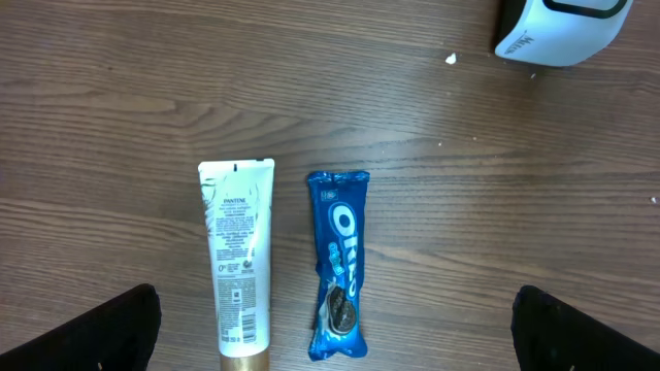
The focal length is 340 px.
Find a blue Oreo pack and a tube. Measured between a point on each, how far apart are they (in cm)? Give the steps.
Blue Oreo pack: pixel (337, 190), depth: about 32.8 cm
Tube: pixel (237, 180), depth: about 33.8 cm
Offset in the image plane: about 10.1 cm
Depth offset = 33.8 - 32.8 = 1.0 cm
Straight-line distance = sqrt(offset in the image plane^2 + depth offset^2) = sqrt(10.1^2 + 1.0^2) = 10.1 cm
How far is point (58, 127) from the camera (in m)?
0.343
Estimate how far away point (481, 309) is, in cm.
36.4
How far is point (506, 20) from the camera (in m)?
0.324
